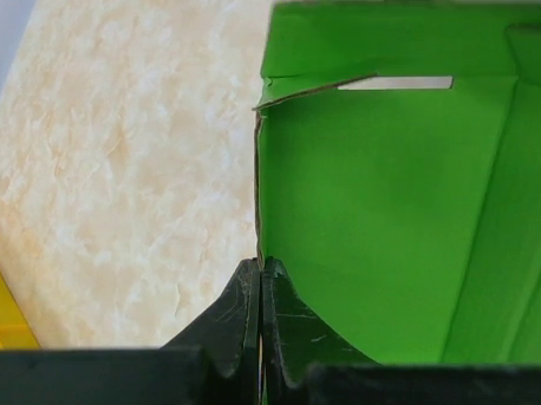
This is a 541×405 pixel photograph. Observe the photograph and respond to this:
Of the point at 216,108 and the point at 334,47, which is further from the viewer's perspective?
the point at 216,108

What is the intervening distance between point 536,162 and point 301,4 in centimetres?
8.9

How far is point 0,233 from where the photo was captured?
0.533m

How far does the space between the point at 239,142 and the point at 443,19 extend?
269 millimetres

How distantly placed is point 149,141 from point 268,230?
326mm

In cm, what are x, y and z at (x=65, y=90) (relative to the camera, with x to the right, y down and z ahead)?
(-23.5, -12.8, 52.3)

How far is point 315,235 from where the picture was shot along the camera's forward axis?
15.2 centimetres

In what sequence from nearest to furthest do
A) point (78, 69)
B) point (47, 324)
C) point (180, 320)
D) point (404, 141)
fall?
point (404, 141) → point (180, 320) → point (47, 324) → point (78, 69)

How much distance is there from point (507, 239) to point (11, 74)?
62.4 cm

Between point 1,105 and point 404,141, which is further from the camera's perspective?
point 1,105

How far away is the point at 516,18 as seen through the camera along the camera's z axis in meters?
0.133

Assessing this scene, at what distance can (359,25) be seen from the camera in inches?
4.85

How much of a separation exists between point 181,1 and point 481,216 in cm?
39.0

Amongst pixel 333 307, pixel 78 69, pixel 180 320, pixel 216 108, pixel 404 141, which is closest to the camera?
pixel 404 141

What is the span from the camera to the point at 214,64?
419 millimetres

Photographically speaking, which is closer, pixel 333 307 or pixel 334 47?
pixel 334 47

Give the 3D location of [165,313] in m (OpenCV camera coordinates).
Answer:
(-0.090, 0.095, 0.391)

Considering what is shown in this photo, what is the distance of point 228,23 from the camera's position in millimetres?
420

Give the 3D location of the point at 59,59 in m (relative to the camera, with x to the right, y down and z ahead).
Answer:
(-0.249, -0.169, 0.540)

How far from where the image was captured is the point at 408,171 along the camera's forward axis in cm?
15.4

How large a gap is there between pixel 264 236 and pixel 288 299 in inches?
1.34

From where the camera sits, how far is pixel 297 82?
12.4cm

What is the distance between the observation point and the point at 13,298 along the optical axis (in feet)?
1.629
